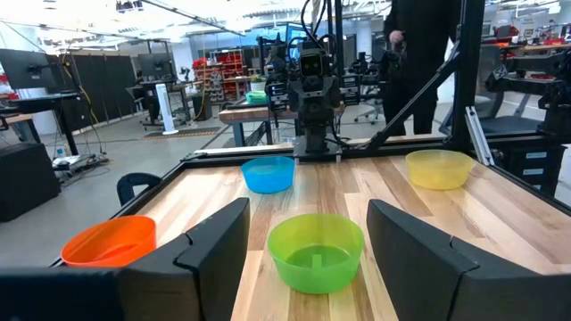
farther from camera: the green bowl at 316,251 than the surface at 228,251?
yes

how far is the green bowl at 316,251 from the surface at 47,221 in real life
3.19m

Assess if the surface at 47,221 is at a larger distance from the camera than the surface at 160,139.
no

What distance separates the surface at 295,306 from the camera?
0.32m

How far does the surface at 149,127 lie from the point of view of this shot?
5.51m

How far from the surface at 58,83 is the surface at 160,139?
1.59m

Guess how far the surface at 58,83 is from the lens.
3.77m

